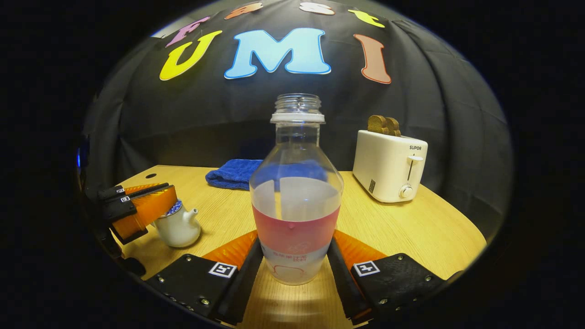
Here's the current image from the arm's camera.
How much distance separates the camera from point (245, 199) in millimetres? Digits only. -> 299
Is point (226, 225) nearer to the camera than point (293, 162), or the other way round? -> point (293, 162)
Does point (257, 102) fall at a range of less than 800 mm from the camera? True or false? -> true
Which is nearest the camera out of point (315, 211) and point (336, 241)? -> point (315, 211)
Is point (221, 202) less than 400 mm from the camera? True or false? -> true
